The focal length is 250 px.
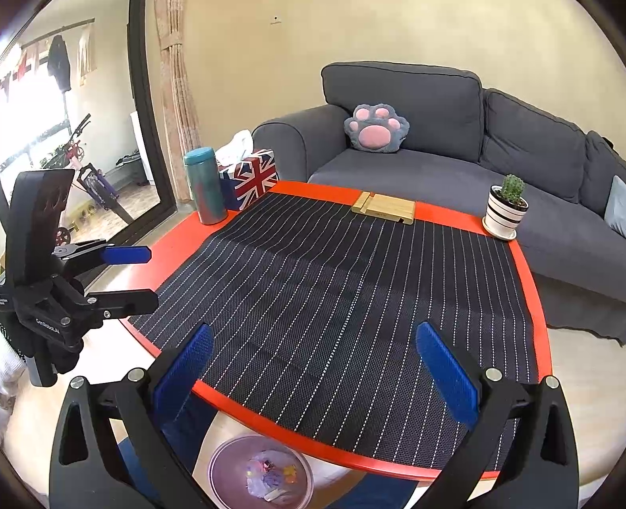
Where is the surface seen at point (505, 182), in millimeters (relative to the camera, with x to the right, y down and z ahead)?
(383, -143, 358)

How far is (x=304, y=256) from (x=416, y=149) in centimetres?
93.2

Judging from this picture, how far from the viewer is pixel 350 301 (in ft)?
1.039

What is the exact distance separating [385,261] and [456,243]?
6.27 inches

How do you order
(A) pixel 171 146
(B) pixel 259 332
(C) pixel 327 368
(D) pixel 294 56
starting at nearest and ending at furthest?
(C) pixel 327 368
(B) pixel 259 332
(D) pixel 294 56
(A) pixel 171 146

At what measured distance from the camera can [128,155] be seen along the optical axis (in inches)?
81.14

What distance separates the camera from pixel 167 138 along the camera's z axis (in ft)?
3.923

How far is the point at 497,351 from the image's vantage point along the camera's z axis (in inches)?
9.01

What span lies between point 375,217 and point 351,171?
360 mm

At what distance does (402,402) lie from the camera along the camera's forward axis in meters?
0.206

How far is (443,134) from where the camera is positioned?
2.975ft

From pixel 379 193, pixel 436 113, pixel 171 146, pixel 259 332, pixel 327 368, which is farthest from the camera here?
pixel 171 146

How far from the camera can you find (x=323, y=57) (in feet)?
3.485

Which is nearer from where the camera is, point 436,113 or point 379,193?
point 379,193

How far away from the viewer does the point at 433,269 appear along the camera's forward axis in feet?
1.158

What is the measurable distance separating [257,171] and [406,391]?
0.526 metres

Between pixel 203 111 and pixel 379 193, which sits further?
pixel 203 111

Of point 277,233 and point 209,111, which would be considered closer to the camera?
point 277,233

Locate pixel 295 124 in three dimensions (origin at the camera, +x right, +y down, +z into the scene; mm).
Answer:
(-57, -421, 715)

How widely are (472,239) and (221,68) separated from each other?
176.7cm

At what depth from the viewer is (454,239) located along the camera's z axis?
16.23 inches

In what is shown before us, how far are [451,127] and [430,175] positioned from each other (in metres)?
0.392

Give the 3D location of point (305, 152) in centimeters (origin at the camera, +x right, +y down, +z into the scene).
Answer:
(-2.4, -32.8, 74.3)
